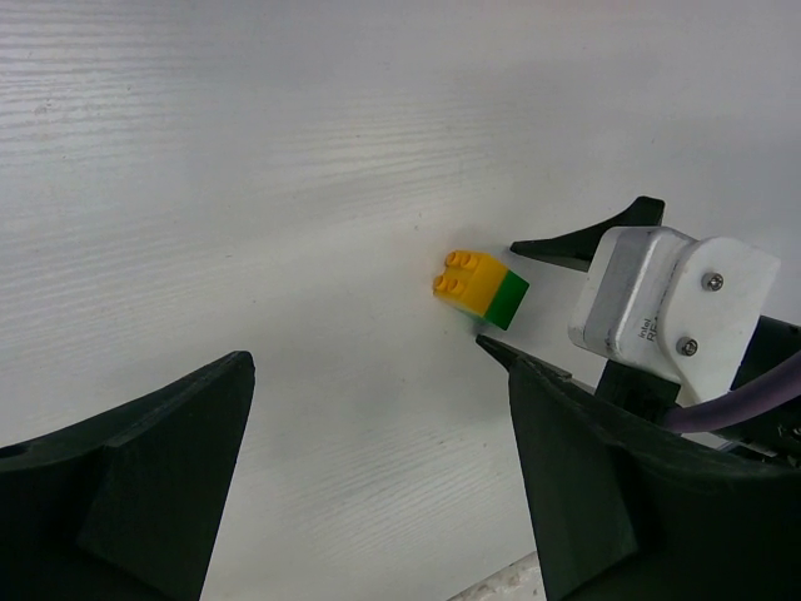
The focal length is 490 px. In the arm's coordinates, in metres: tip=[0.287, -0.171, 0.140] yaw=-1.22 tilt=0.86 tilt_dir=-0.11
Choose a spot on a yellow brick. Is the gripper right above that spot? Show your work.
Yellow brick: at (468, 284)
Spot straight below the gripper: (278, 312)
Offset right in the image ≈ 0.099 m
Offset up in the image ≈ 0.013 m
Image right, in the arm's axes = (cos(yaw), sin(yaw)) = (cos(-1.22), sin(-1.22)) = (0.344, -0.939)
Image up, in the arm's axes = (-sin(yaw), cos(yaw)) = (0.939, 0.344)
Move = offset right × image right + offset up × image up = 0.099 × (0.344, -0.939) + 0.013 × (0.939, 0.344) = (0.046, -0.088) m
Target = tip + move = (0.287, -0.171) + (0.046, -0.088) = (0.333, -0.259) m
Length of the move = √(0.046² + (-0.088)²) = 0.099 m
Lined up (within 0.02 m)? 0.099 ≥ 0.02, so no
